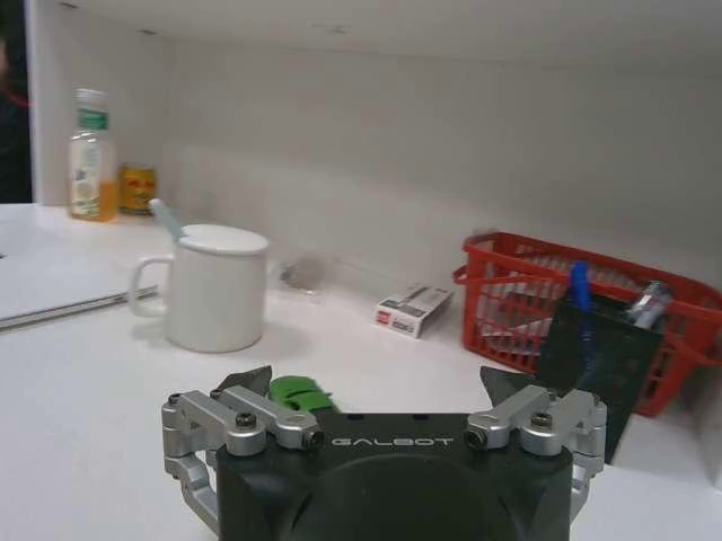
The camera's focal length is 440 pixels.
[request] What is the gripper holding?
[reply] nothing
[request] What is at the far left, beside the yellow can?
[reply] a bottle of orange liquid
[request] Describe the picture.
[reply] A robot gripper faces a white surface with a white lidded mug, a red plastic basket, a dark pen holder, a small box, a green object, and a bottle and can in the background.
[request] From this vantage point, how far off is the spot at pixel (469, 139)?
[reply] 0.606 meters
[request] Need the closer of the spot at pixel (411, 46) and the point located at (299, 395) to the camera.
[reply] the point located at (299, 395)
